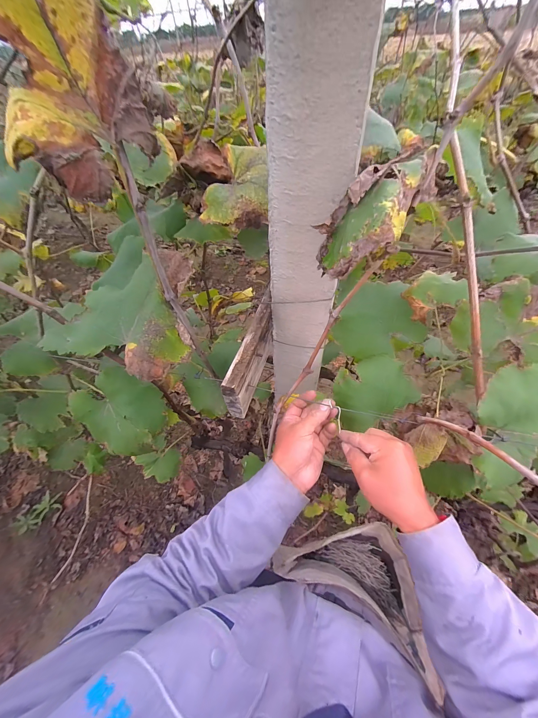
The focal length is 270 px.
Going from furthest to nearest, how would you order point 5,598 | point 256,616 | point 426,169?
point 5,598 > point 256,616 > point 426,169

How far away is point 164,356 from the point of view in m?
0.379

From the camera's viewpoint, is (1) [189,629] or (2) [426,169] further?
(2) [426,169]

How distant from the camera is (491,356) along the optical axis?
0.406 metres

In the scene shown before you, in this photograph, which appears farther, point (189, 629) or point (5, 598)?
point (5, 598)

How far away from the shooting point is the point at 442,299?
17.33 inches

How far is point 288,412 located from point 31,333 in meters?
0.570

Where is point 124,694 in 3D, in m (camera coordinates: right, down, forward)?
(-0.097, 0.226, 0.182)

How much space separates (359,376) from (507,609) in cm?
30.9

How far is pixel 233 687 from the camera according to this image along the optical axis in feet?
0.692

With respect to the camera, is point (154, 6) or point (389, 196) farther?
point (154, 6)

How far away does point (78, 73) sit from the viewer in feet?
0.733

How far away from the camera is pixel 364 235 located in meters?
0.237

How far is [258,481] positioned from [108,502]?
4.664 ft

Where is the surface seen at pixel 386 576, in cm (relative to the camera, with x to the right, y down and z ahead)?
(21.4, 39.5, 49.1)

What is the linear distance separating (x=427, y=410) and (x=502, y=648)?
26.1cm

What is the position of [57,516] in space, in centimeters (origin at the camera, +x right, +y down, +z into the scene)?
(-102.5, 76.6, 131.4)

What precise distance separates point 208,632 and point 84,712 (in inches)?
3.57

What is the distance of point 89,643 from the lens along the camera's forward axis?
22.7 centimetres

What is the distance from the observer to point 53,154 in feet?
0.689

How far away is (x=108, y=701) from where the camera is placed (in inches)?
6.98

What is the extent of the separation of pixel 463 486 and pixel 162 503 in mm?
1411

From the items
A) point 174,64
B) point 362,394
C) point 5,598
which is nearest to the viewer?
point 362,394
